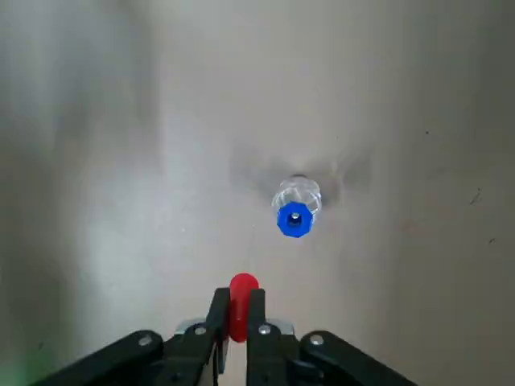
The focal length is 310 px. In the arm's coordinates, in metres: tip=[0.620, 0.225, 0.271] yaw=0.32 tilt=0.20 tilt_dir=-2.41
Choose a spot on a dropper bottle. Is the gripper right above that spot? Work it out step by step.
Dropper bottle: pixel (295, 207)
Spot straight below the gripper: (279, 219)
Error right in the image ≈ 0.016 m
Error up in the image ≈ 0.013 m
Image right, in the arm's axes = (cos(yaw), sin(yaw)) = (cos(0.32), sin(0.32)) = (0.949, 0.315)
Image up, in the arm's axes = (-sin(yaw), cos(yaw)) = (-0.315, 0.949)
Move = error right × image right + error up × image up = 0.016 × (0.949, 0.315) + 0.013 × (-0.315, 0.949) = (0.011, 0.017) m
Target = tip + move = (0.620, 0.225) + (0.011, 0.017) = (0.631, 0.242) m
Length of the move = √(0.011² + 0.017²) = 0.02025 m
Lined up (within 0.02 m)? 0.02025 ≥ 0.02, so no
